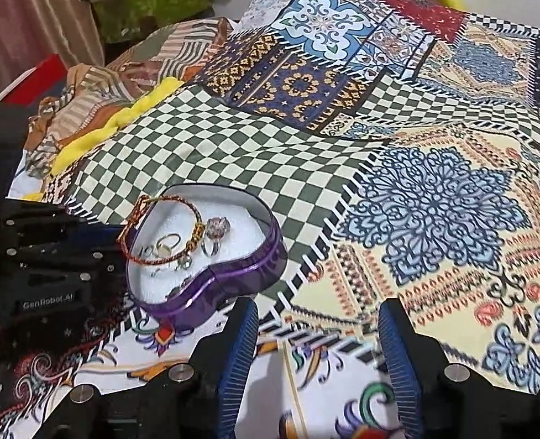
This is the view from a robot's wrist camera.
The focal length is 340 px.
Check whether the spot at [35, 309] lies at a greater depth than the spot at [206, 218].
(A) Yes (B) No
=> B
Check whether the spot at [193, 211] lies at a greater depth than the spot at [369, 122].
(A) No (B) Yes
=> A
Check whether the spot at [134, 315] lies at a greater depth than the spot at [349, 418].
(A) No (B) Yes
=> B
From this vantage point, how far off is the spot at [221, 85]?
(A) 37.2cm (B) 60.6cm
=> A
